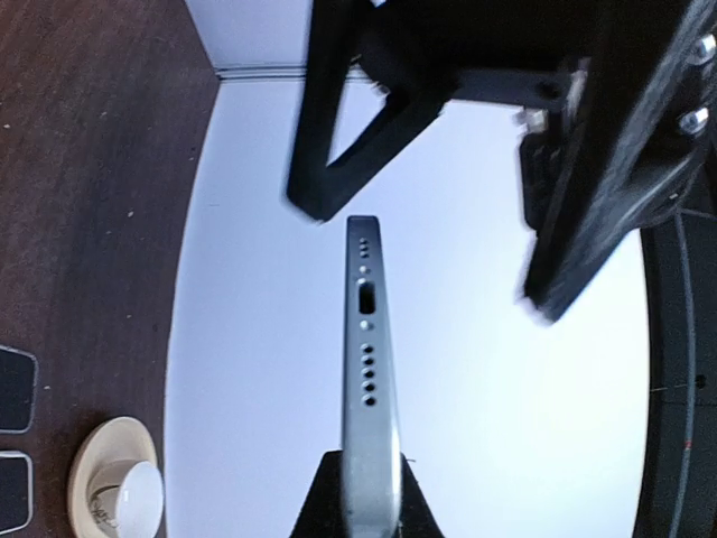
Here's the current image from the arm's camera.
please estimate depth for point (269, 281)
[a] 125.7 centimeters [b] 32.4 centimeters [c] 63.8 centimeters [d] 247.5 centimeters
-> [c] 63.8 centimeters
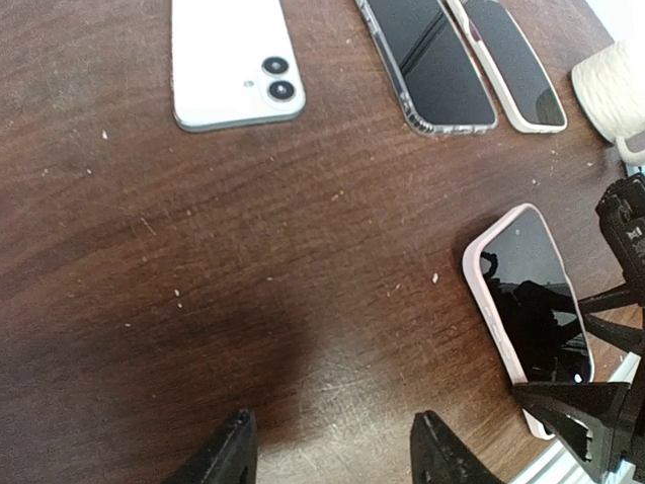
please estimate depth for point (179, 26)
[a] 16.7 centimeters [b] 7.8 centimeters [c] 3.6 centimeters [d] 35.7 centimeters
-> [a] 16.7 centimeters
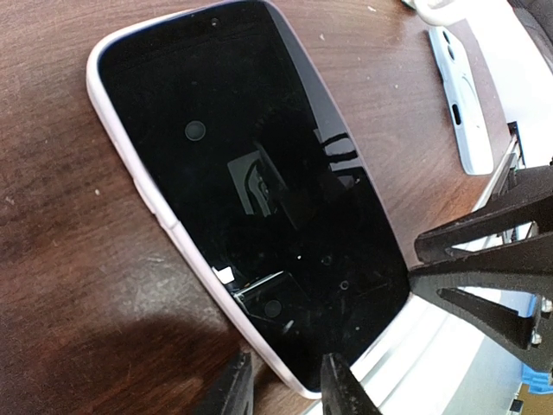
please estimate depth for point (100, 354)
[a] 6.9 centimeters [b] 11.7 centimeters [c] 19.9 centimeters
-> [a] 6.9 centimeters
